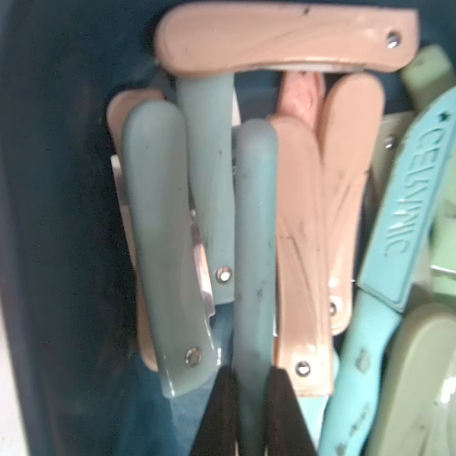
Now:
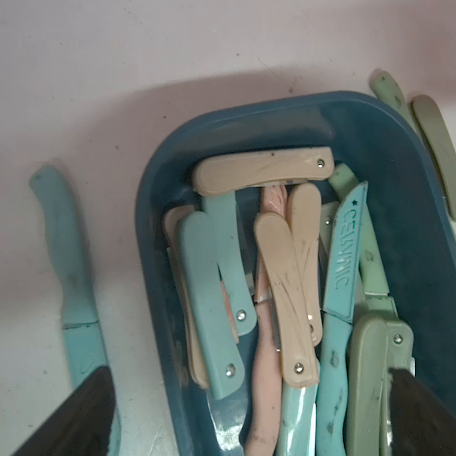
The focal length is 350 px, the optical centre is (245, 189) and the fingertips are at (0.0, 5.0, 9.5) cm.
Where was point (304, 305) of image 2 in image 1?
[325, 276]
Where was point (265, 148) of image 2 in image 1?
[293, 0]
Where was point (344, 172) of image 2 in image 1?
[434, 61]
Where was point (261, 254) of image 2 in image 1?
[263, 186]
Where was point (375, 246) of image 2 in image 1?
out of view
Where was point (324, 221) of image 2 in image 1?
[383, 143]
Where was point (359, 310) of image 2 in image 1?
[418, 293]
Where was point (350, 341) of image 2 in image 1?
[394, 339]
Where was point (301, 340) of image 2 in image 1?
[312, 330]
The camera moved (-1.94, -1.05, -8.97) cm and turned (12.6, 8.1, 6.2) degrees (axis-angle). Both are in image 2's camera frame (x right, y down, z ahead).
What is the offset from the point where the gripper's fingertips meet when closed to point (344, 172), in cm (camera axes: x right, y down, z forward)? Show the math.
Match in image 1: (434, 61)
Lens distortion: small, but non-square pixels can throw off triangulation
Depth by eye ~ 24.3 cm
Right of the camera = (x - centre x) * depth / focal length = (344 - 245) * 24.3 / 350 = 6.9 cm
Down from the camera = (y - centre y) * depth / focal length = (172 - 189) * 24.3 / 350 = -1.2 cm
Offset = (right, down, depth) - fingertips = (6.9, -1.2, 24.3) - (0.0, 5.0, 9.5) = (6.9, -6.2, 14.8) cm
Would the fingertips close on that exact spot? no
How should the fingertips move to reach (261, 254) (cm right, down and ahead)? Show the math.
Match in image 1: (263, 186)
Lens distortion: small
Without the rotation = (263, 186) rotated by (-12.6, -8.1, -6.2) degrees = (217, 265)
Disparity in x = 217 - 261 = -44 px
Pixels from centre = 217 - 245 = -28 px
Depth = (focal length * move right - pixels from centre * move ahead) / disparity = (350 * (-1.94) - (-28) * (-8.97)) / (-44) = (-679 - 251.16) / (-44) = -930.16 / (-44) = 21.1 cm
Right of the camera ~ 1.0 cm
Down from the camera ~ 3.7 cm
Offset = (right, down, depth) - fingertips = (1.0, 3.7, 21.1) - (0.0, 5.0, 9.5) = (1.0, -1.3, 11.6) cm
Would the fingertips close on that exact spot? no
